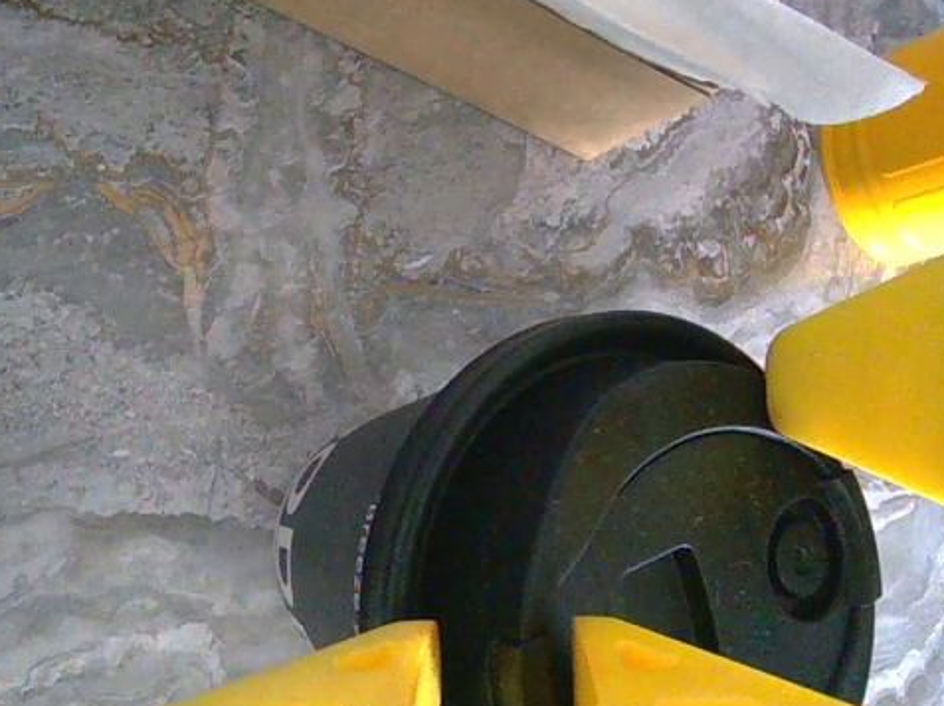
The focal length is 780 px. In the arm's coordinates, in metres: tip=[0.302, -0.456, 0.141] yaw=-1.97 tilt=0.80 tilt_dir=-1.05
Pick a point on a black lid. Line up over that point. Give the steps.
Black lid: pixel (679, 530)
Going straight down, the gripper lands at: (501, 665)
Gap right in the picture ≈ 0.026 m
Gap up in the picture ≈ 0.015 m
Picture right, in the arm's axes = (cos(yaw), sin(yaw)) = (cos(-1.97), sin(-1.97)) = (-0.389, -0.921)
Picture up, in the arm's axes = (-sin(yaw), cos(yaw)) = (0.921, -0.389)
Move = gap right · picture right + gap up · picture up = 0.026 · (-0.389, -0.921) + 0.015 · (0.921, -0.389) = (0.004, -0.030) m
Goal = tip + move = (0.302, -0.456) + (0.004, -0.030) = (0.306, -0.486) m
Distance to move = √(0.004² + (-0.030)²) = 0.030 m
Lined up before the move (within 0.02 m)? 0.030 ≥ 0.02, so no
